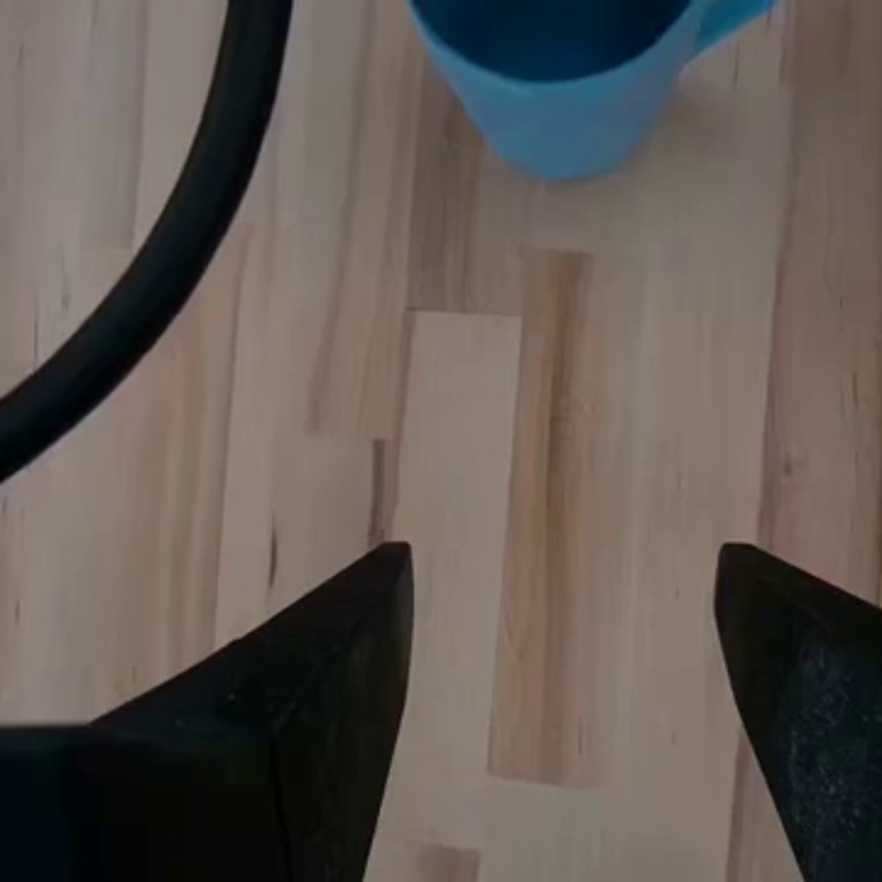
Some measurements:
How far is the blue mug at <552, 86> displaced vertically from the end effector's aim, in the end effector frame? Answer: 2.9 in up.
